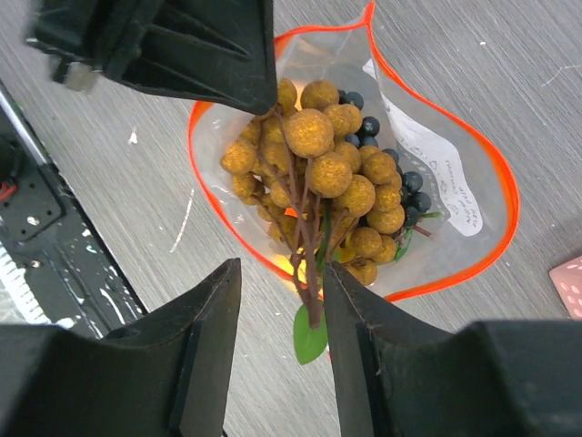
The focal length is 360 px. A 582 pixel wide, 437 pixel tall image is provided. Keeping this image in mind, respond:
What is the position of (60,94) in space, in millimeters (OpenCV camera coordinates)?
(-279, -158, 436)

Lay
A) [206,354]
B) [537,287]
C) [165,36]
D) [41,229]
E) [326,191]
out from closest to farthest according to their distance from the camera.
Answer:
[206,354]
[165,36]
[326,191]
[537,287]
[41,229]

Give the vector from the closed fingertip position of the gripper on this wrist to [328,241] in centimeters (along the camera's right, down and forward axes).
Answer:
(2.7, -0.7, 6.3)

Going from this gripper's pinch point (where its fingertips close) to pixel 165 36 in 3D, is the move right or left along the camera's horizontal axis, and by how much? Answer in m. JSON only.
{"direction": "left", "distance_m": 0.039}

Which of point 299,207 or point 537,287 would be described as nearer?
point 299,207

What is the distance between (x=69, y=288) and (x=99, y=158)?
6.32 inches

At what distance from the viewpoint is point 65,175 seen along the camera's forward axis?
0.434m

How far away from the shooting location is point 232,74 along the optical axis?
145 mm

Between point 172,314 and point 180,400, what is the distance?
25 millimetres

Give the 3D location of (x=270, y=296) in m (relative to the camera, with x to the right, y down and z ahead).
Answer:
(-0.018, 0.085, 0.411)

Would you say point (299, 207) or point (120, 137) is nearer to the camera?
point (299, 207)

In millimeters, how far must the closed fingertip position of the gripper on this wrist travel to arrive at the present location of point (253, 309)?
278

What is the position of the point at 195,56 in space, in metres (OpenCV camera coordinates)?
(-0.034, -0.062, 0.132)

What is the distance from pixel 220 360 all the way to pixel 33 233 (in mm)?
436

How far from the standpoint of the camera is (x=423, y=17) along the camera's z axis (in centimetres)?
40.2

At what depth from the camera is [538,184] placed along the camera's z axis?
388mm

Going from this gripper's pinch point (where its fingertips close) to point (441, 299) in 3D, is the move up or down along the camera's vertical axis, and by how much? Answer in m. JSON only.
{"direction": "down", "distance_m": 0.068}

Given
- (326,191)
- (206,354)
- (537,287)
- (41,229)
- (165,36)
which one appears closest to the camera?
(206,354)

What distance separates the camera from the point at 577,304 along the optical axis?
353 mm

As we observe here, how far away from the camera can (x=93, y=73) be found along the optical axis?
99mm

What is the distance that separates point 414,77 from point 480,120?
88 millimetres

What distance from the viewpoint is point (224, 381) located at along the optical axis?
0.108 meters

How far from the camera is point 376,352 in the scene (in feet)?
0.201

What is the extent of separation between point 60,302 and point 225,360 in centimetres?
41.1

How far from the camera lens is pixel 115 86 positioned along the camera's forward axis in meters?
0.430

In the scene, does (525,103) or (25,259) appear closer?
(525,103)

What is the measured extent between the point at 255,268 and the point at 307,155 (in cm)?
23.5
